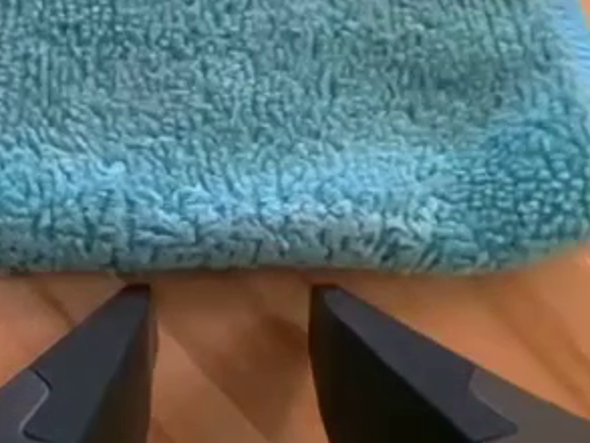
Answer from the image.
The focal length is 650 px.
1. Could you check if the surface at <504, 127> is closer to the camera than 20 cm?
Yes.
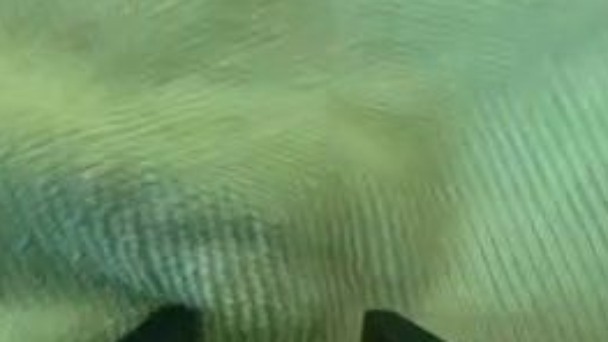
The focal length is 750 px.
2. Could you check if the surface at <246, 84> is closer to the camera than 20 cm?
Yes.
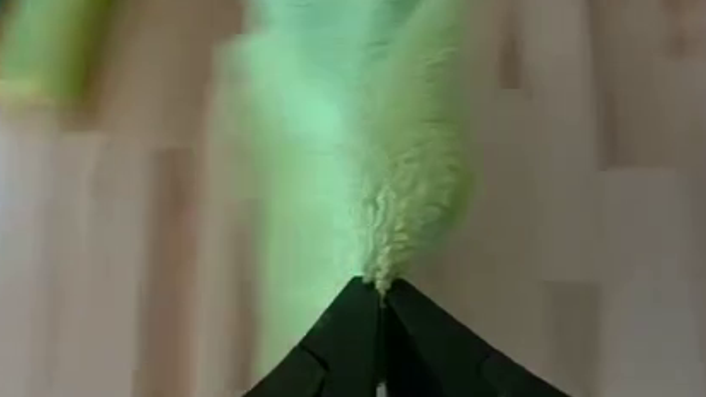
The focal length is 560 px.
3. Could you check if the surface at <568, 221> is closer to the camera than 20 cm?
No.
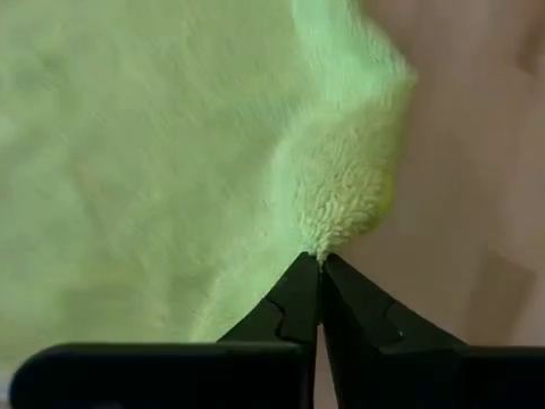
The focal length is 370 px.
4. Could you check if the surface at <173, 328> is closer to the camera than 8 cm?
No.
